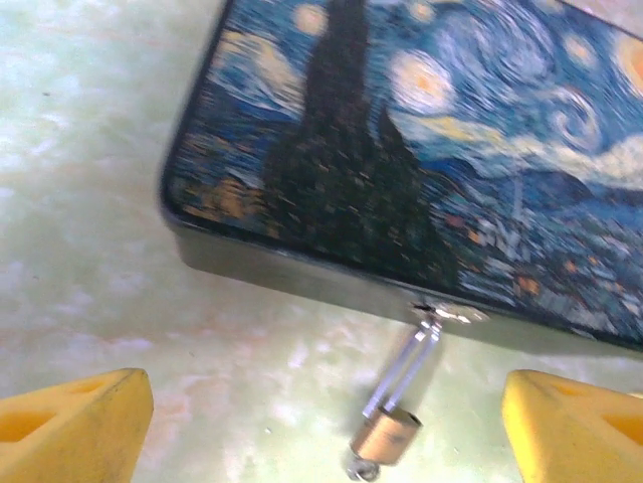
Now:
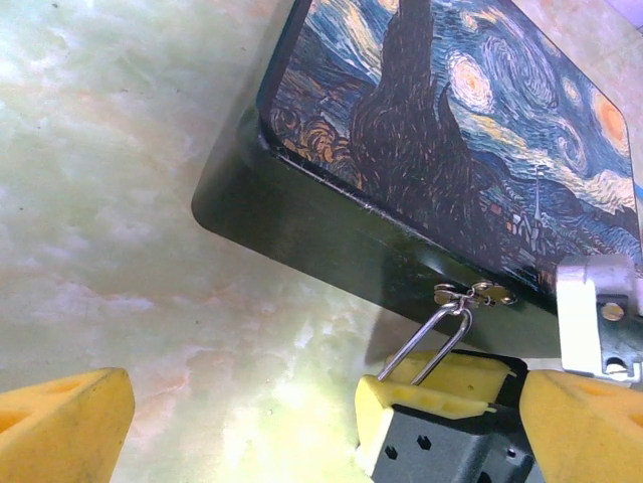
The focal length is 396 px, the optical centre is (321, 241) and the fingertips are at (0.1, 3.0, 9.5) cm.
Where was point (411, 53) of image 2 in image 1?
[338, 72]
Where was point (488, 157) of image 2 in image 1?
[446, 163]
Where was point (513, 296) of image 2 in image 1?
[485, 311]
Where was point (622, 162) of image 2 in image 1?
out of view
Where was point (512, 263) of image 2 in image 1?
[476, 277]
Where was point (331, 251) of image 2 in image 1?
[298, 280]
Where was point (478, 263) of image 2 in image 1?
[425, 286]
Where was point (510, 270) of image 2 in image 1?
[473, 286]
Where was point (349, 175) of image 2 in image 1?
[259, 225]
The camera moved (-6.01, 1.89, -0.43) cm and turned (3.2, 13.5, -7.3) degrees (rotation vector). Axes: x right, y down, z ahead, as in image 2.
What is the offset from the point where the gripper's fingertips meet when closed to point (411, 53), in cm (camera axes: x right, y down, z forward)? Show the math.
In image 1: (338, 72)
Lens distortion: small
With the camera's turn undone = (338, 72) rotated by (-3.2, -13.5, 7.3) degrees = (265, 93)
Parallax in x = 265 - 411 = -146 px
Pixels from centre = 265 - 321 = -56 px
Depth = (focal length × move right - pixels from centre × move ahead) / parallax = (396 × (-6.01) - (-56) × (-0.43)) / (-146) = (-2379.96 - 24.08) / (-146) = -2404.04 / (-146) = 16.5 cm
Right of the camera = (x - centre x) × depth / focal length = (411 - 321) × 16.5 / 396 = 3.8 cm
Down from the camera = (y - centre y) × depth / focal length = (53 - 241) × 16.5 / 396 = -7.8 cm
From the fingertips = (right, down, depth) - fingertips = (3.8, -7.8, 16.5) - (0.1, 3.0, 9.5) = (3.7, -10.8, 7.0) cm
If I closed now, would that point be between the fingertips? no
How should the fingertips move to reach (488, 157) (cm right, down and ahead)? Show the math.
In image 1: (446, 163)
Lens distortion: small
With the camera's turn undone = (446, 163) rotated by (-3.2, -13.5, 7.3) degrees = (355, 199)
Parallax in x = 355 - 488 = -133 px
Pixels from centre = 355 - 321 = 34 px
Depth = (focal length × move right - pixels from centre × move ahead) / parallax = (396 × (-6.01) - 34 × (-0.43)) / (-133) = (-2379.96 - (-14.62)) / (-133) = -2365.34 / (-133) = 17.8 cm
Right of the camera = (x - centre x) × depth / focal length = (488 - 321) × 17.8 / 396 = 7.5 cm
Down from the camera = (y - centre y) × depth / focal length = (157 - 241) × 17.8 / 396 = -3.8 cm
From the fingertips = (right, down, depth) - fingertips = (7.5, -3.8, 17.8) - (0.1, 3.0, 9.5) = (7.4, -6.8, 8.3) cm
If I closed now, would that point be between the fingertips? no
